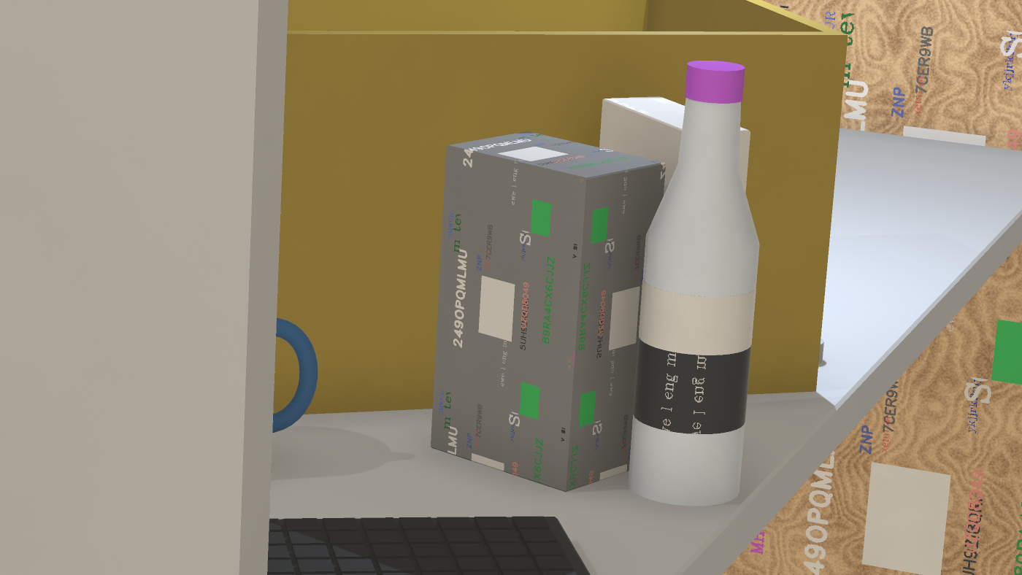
Let me know the depth of the surface at column 599, row 182.
4.6 ft

Give me the direct distance from the box near column 541, row 306 to the bottle near column 697, row 308.
0.3 ft

For the log: distance between the surface at column 599, row 182 and the surface at column 730, row 163?
0.2 ft

distance camera the box near column 541, row 306
4.7 ft

How far into the scene is the bottle near column 697, row 308, counting from the camera?
4.6 ft

What's the length of the vector from the surface at column 156, row 164 to the surface at column 815, row 221?
2.9 ft

How much is the distance from the surface at column 719, row 205 to the surface at column 895, row 102?
3.6 ft

ok so the surface at column 815, row 221 and the surface at column 719, row 205, which one is further away from the camera in this shot
the surface at column 815, row 221

